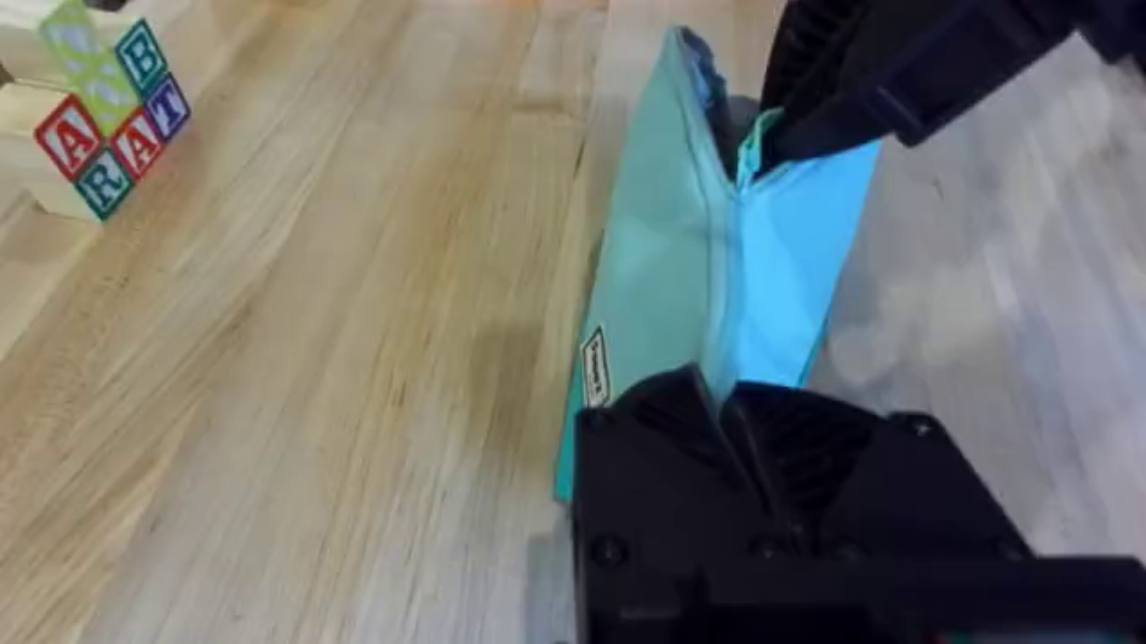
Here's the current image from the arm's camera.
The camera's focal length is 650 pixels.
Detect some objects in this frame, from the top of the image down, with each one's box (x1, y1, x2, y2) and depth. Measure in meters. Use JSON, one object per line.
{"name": "wooden alphabet block", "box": [39, 0, 138, 136], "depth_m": 0.292}
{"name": "wooden alphabet block", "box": [115, 20, 168, 100], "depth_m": 0.331}
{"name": "wooden alphabet block", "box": [145, 73, 190, 141], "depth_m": 0.358}
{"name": "wooden alphabet block", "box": [34, 95, 102, 181], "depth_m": 0.301}
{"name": "wooden alphabet block", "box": [111, 107, 165, 182], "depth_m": 0.343}
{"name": "wooden alphabet block", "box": [75, 148, 133, 220], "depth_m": 0.325}

